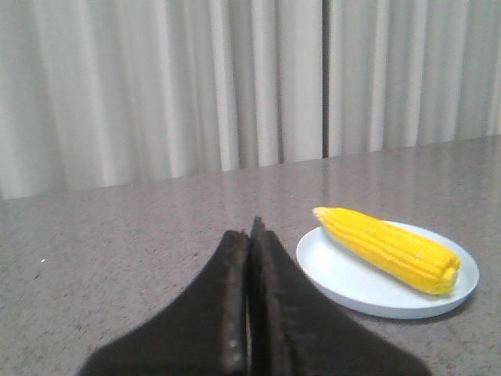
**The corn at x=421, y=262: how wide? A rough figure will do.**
Approximately 2 in.

